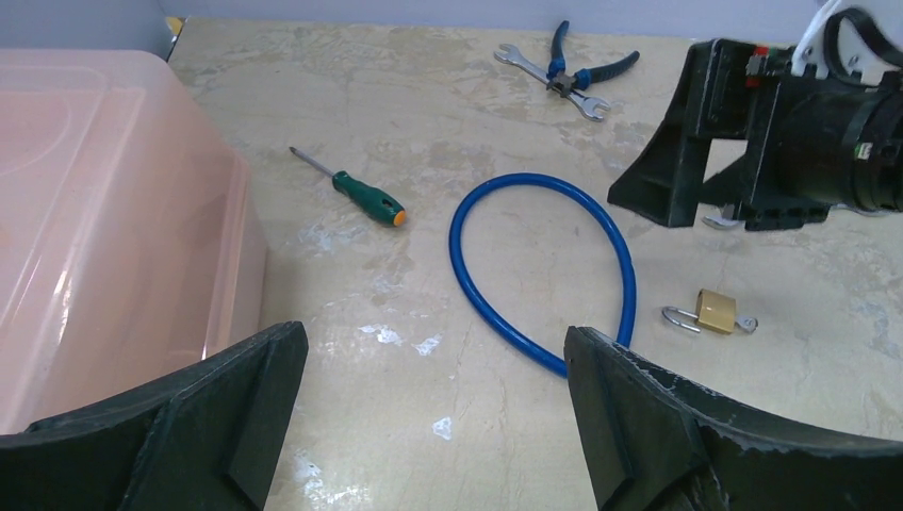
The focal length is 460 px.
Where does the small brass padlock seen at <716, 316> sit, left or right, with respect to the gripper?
Right, judging by the image.
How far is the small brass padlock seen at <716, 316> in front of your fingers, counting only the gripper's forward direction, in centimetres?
Roughly 15.6 cm.
